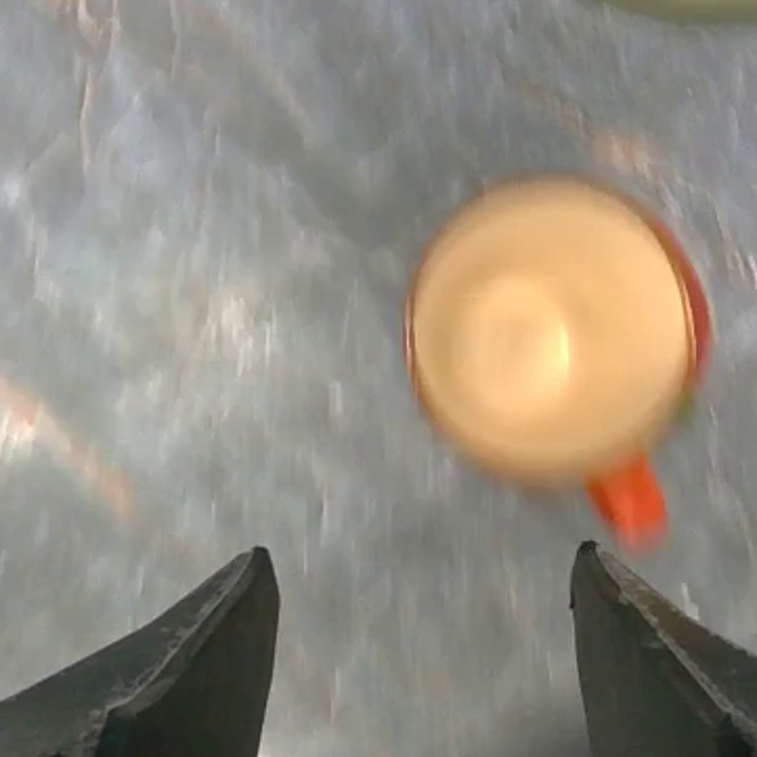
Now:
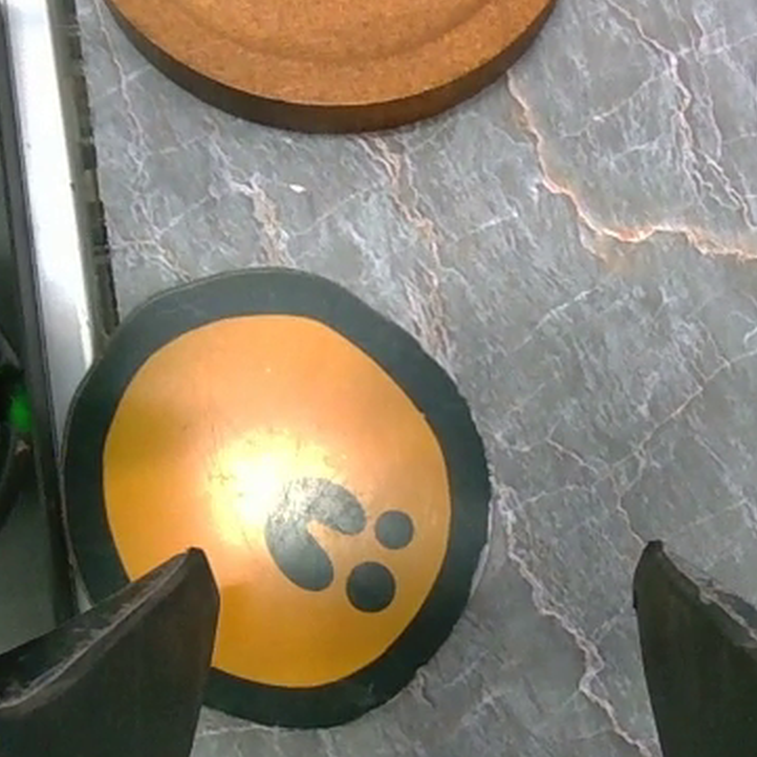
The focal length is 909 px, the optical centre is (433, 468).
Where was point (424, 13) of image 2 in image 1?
out of view
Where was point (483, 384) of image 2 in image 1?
out of view
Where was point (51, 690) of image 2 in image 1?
on the gripper
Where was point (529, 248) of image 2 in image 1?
out of view
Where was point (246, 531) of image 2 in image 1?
out of view
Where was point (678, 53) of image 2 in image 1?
out of view
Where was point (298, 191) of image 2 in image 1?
out of view
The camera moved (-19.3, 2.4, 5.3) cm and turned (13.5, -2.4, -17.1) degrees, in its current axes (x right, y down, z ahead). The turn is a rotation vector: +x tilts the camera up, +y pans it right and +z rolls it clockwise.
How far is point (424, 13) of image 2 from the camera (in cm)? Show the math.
Match in image 1: out of view, so can't triangulate
Estimated depth ≈ 19.0 cm
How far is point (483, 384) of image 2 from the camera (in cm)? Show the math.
Match in image 1: out of view, so can't triangulate
Estimated depth ≈ 18.7 cm
